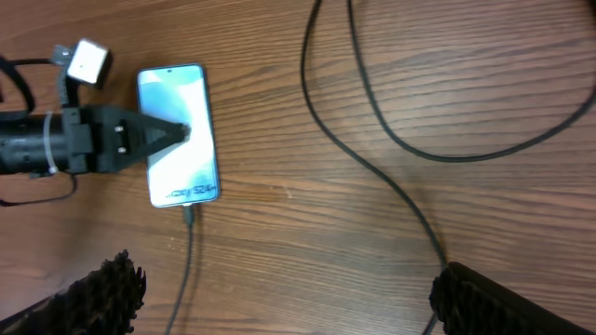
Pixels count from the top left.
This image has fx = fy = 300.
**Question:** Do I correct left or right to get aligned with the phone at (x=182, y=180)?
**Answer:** left

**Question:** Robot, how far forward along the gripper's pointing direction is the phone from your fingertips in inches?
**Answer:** 9.5 inches

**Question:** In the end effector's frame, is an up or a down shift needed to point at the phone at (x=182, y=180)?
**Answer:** down

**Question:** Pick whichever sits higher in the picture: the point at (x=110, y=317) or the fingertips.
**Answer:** the fingertips

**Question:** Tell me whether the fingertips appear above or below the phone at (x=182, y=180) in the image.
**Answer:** below

